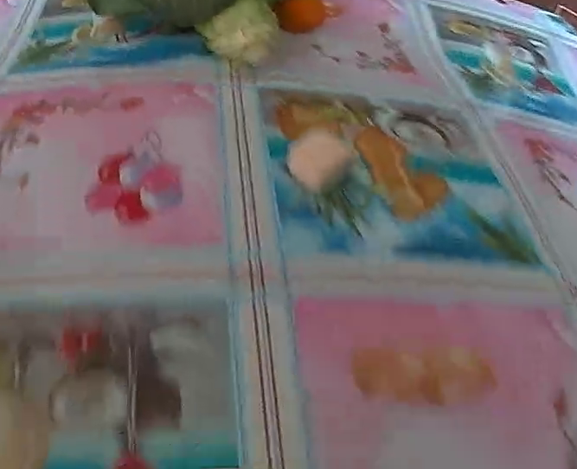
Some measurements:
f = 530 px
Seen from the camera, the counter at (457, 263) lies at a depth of 21.2 centimeters.
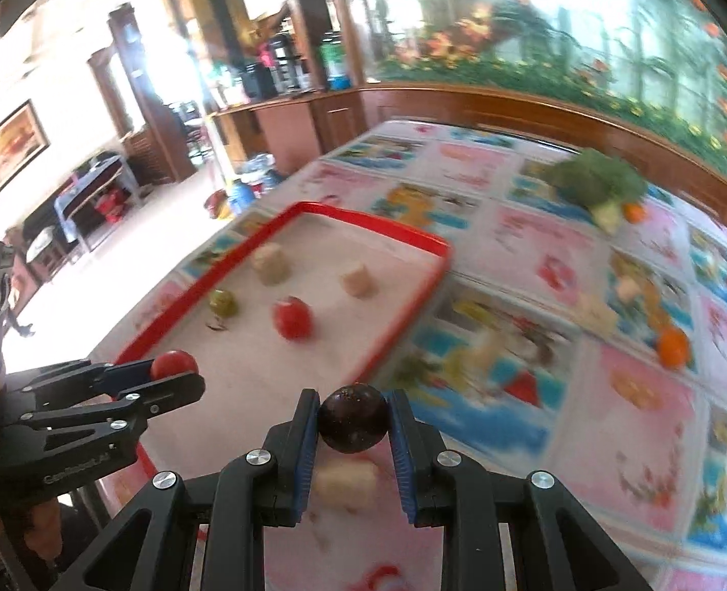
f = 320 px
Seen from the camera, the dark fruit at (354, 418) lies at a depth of 10.4 centimeters.
